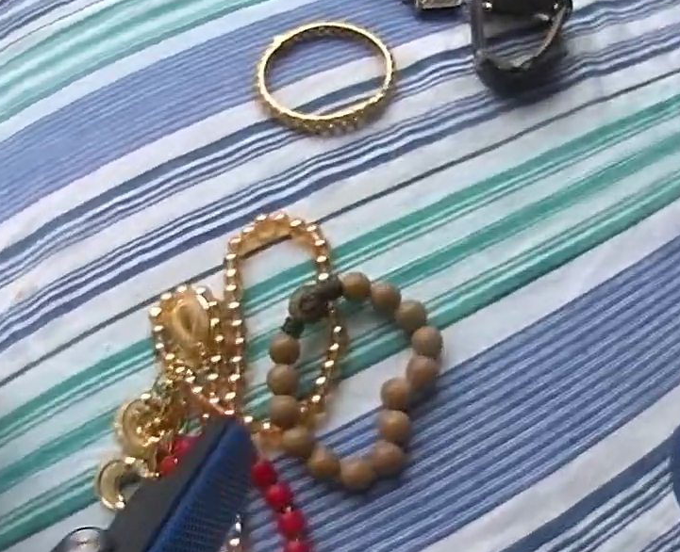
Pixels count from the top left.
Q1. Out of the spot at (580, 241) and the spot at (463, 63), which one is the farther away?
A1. spot at (463, 63)

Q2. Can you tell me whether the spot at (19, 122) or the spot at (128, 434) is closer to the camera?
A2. spot at (128, 434)

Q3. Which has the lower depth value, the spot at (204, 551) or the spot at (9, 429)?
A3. spot at (204, 551)

